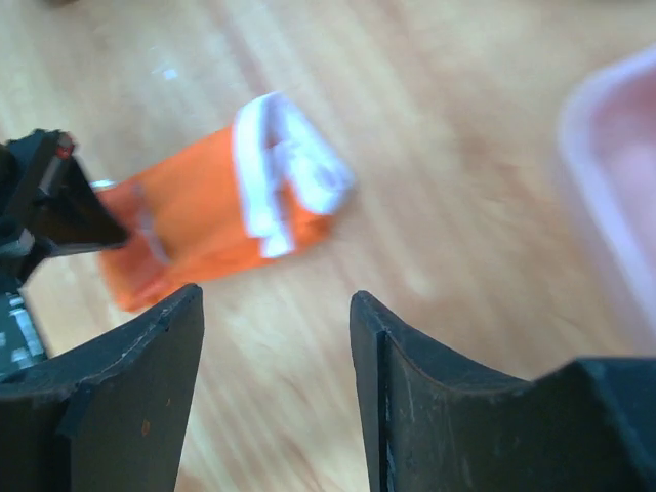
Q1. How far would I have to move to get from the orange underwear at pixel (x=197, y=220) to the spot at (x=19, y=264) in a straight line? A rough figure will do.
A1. Close to 121 millimeters.

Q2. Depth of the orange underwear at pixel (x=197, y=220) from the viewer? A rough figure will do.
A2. It's roughly 309 millimeters from the lens.

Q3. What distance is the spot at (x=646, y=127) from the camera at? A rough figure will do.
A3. Its depth is about 262 millimeters.

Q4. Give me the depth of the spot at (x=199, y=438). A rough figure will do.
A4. Its depth is about 325 millimeters.

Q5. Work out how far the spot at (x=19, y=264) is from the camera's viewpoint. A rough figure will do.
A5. The camera is 207 millimeters from the spot at (x=19, y=264).

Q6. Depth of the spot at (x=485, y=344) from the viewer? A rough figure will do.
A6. Close to 284 millimeters.

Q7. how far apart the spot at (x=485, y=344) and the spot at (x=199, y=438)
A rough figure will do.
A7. That's roughly 216 millimeters.

